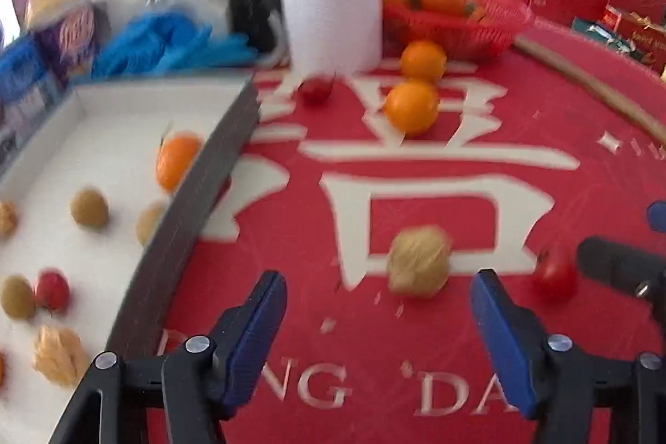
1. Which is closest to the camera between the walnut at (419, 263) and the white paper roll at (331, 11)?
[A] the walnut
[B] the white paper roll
A
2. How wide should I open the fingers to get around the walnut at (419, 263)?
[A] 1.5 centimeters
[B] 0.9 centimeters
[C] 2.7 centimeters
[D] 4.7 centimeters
C
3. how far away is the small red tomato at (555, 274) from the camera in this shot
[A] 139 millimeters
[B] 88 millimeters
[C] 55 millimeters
A
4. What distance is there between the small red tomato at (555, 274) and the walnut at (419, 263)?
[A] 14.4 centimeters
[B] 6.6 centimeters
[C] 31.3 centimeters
B
